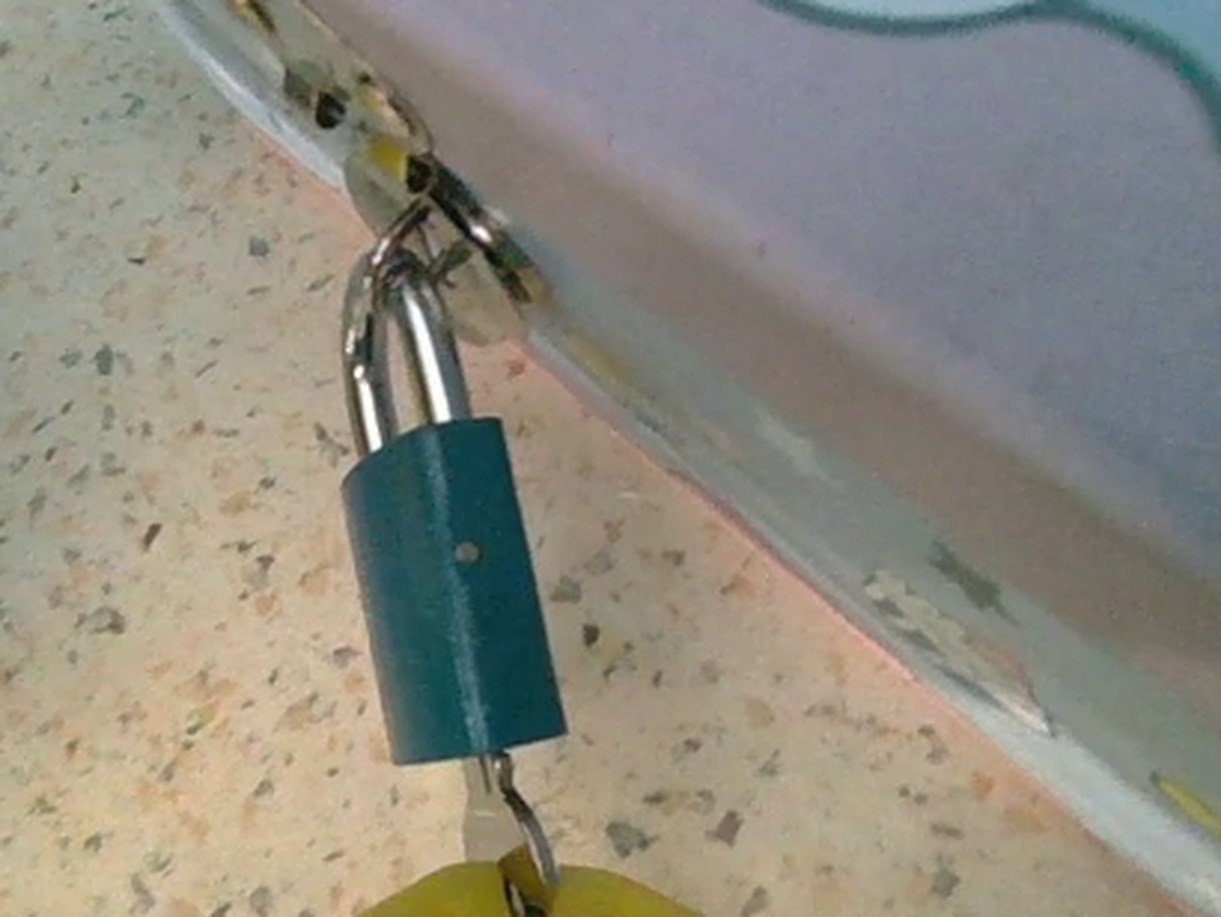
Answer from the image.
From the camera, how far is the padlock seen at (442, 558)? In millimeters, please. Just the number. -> 83
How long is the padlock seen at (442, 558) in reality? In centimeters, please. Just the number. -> 4.0
